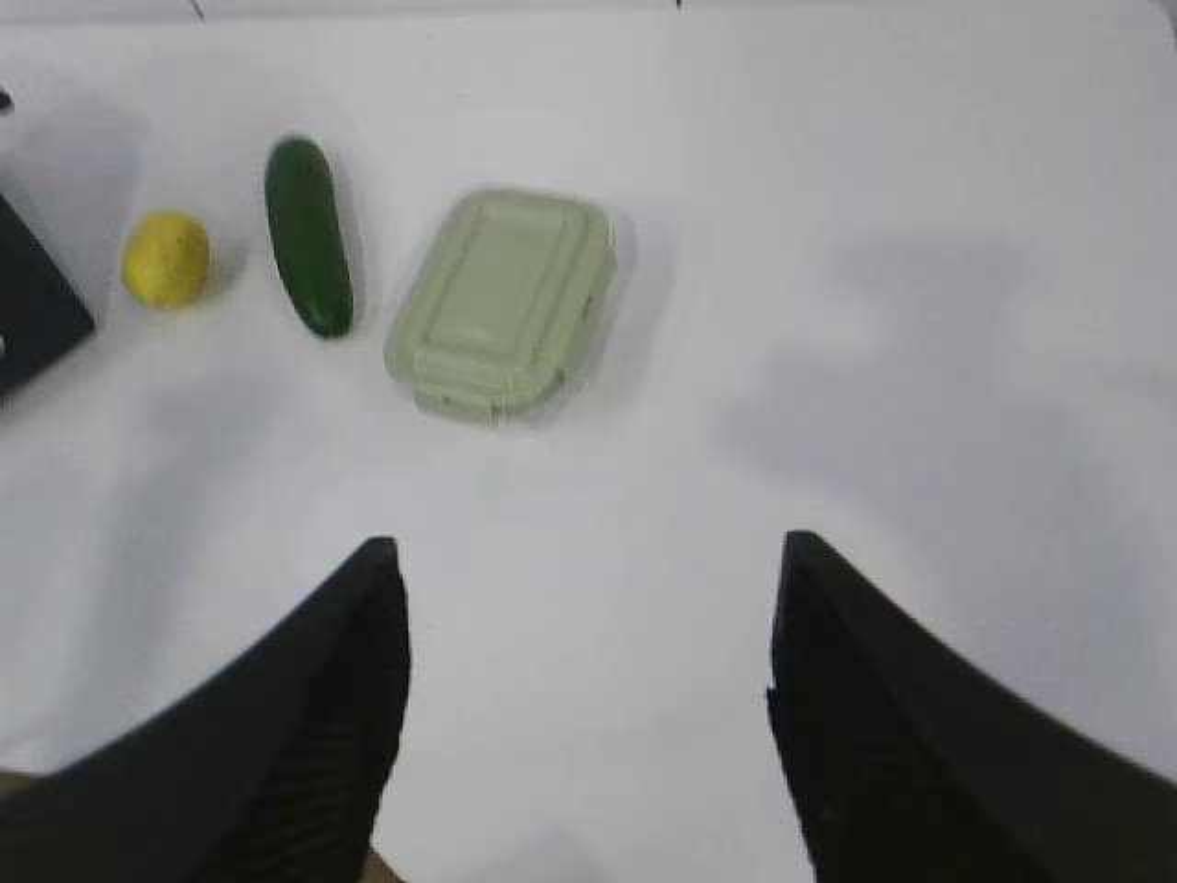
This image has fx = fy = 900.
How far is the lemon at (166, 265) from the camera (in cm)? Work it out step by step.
True size ≈ 6.4 cm
Edge pixels: (166, 210), (166, 309)
Apparent size = 309 − 210 = 99 px
Depth = focal length × true size / apparent size = 900 × 6.4 / 99 = 58.2 cm
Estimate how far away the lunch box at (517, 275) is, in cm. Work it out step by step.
True size ≈ 14.4 cm
Edge pixels: (456, 419), (552, 196)
Apparent size = √((552 − 456)² + (419 − 196)²) = 243 px
Depth = focal length × true size / apparent size = 900 × 14.4 / 243 = 53.3 cm
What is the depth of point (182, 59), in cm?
73.2
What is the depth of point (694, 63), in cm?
65.0
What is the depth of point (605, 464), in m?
0.499
